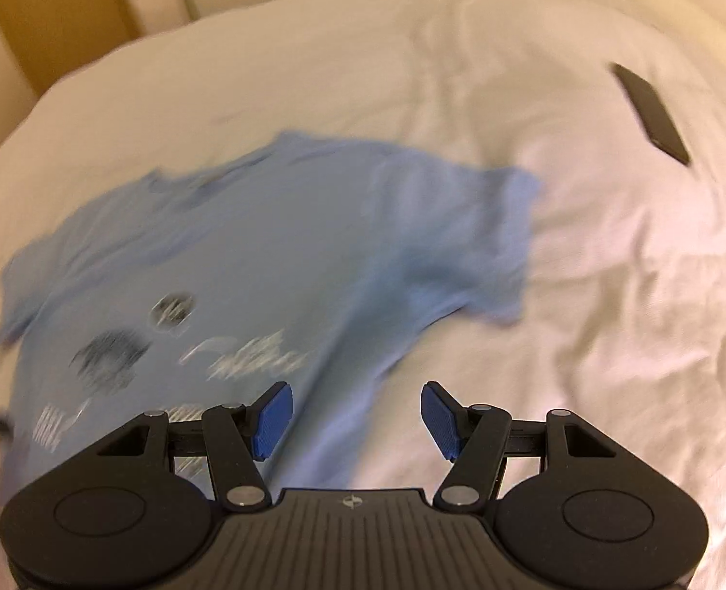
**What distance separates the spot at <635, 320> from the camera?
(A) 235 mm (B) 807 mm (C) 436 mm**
A

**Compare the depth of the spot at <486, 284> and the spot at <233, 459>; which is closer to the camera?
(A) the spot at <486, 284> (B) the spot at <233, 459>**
B

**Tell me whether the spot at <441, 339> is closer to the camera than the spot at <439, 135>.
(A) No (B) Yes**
B

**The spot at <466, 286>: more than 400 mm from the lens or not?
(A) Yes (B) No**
B

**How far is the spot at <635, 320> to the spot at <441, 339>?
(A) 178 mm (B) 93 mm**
A

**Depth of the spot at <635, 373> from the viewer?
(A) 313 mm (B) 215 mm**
B

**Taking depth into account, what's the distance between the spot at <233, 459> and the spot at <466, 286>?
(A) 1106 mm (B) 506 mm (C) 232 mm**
C

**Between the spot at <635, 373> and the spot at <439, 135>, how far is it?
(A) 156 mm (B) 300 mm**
B

